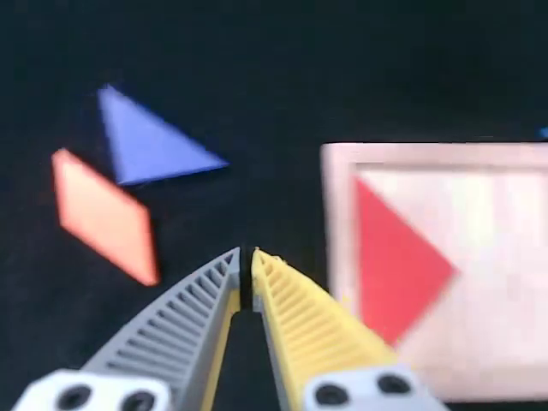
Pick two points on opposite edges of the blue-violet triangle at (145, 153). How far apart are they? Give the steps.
Physical size: about 3.5 cm
Edges: (125, 184), (165, 123)
Size in pixels = sqrt((165 - 125)^2 + (184 - 123)^2) = 73 px
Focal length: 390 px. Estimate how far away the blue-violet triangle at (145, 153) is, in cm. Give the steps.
Distance = focal length * physical size / size in pixels = 390 * 3.5 / 73 = 18.7 cm
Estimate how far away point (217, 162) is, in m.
0.190
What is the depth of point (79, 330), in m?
0.183
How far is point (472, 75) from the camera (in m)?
0.199
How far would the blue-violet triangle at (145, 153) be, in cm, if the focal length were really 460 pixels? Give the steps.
Distance = focal length * physical size / size in pixels = 460 * 3.5 / 73 = 22.1 cm
